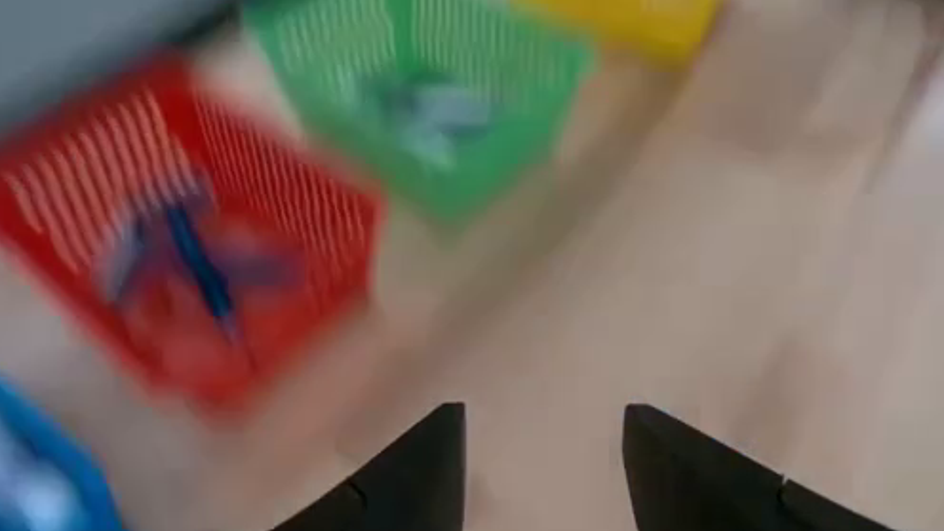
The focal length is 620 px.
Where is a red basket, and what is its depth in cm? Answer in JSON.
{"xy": [50, 189], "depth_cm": 27.9}
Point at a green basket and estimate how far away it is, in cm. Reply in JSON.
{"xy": [345, 31], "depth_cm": 35.8}
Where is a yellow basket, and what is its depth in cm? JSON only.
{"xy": [653, 16], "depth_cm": 37.1}
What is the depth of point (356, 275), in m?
0.27
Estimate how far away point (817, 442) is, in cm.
25.6
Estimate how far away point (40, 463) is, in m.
0.23
